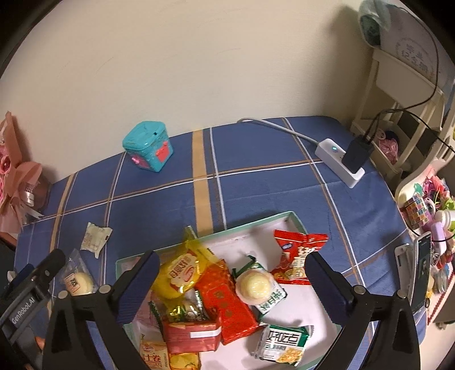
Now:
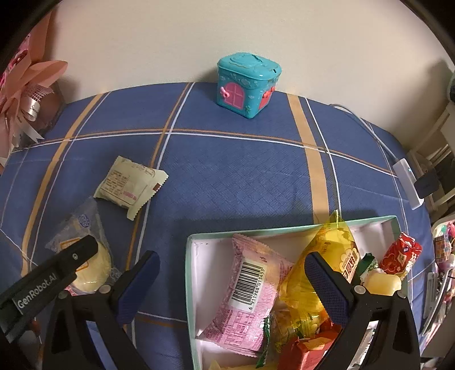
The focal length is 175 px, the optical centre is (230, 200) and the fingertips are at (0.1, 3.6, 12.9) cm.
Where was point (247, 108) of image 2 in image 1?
[151, 166]
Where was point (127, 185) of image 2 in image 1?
[92, 239]
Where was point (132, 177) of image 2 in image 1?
[94, 234]
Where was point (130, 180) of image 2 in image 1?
[93, 236]
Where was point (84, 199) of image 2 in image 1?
[72, 251]
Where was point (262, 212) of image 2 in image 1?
[160, 240]
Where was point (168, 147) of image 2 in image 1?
[111, 211]
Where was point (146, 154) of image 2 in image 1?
[101, 218]
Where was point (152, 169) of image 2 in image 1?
[103, 227]
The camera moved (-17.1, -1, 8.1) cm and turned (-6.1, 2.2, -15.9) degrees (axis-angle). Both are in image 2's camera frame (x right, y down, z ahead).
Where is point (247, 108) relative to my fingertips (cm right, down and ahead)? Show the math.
In image 1: (151, 166)
Lens distortion: too large to triangulate
Depth by eye ≈ 23.1 cm
Right of the camera ≈ 2.5 cm
Down from the camera ≈ -13.6 cm
Offset = (right, down, depth) − fingertips = (2.5, -13.6, 23.1) − (0.1, 3.6, 12.9) = (2.4, -17.2, 10.2) cm
Between the fingers? no
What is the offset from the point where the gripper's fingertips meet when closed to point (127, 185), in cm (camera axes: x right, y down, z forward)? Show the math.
In image 1: (92, 239)
Lens distortion: too large to triangulate
Depth by eye ≈ 16.4 cm
Right of the camera ≈ -11.0 cm
Down from the camera ≈ -1.6 cm
Offset = (right, down, depth) − fingertips = (-11.0, -1.6, 16.4) − (0.1, 3.6, 12.9) = (-11.1, -5.2, 3.5) cm
Between the fingers? no
